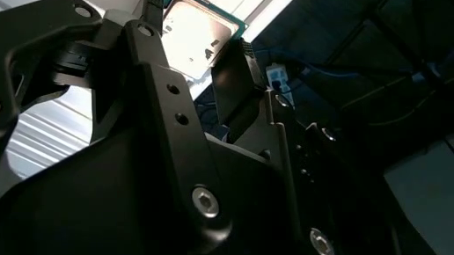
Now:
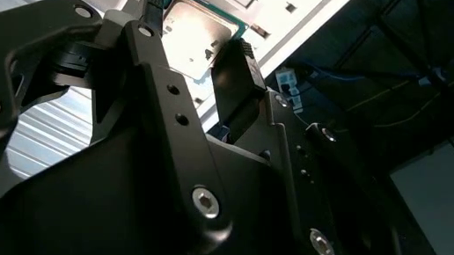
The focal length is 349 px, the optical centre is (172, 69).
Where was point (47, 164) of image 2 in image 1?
out of view
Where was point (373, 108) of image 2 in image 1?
[367, 106]
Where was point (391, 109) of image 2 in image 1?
[386, 107]
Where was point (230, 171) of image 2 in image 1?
on the gripper
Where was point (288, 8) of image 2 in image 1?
out of view
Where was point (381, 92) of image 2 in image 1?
[375, 89]
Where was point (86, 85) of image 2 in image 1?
on the gripper
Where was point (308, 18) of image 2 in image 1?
out of view
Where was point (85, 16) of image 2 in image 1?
on the gripper
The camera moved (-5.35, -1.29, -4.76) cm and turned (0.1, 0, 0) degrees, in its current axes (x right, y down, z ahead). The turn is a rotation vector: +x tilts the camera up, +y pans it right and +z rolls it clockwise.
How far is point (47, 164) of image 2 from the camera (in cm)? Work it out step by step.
In image 1: out of view, so can't triangulate
Depth by eye ≈ 53.7 cm
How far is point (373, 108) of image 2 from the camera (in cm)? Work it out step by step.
In image 1: (367, 106)
Lens distortion: small
With the camera's turn undone = (367, 106) rotated by (-0.1, 0, 0) degrees = (367, 107)
Shift in x = 367 - 373 = -6 px, too small to triangulate
Depth by eye ≈ 148.4 cm
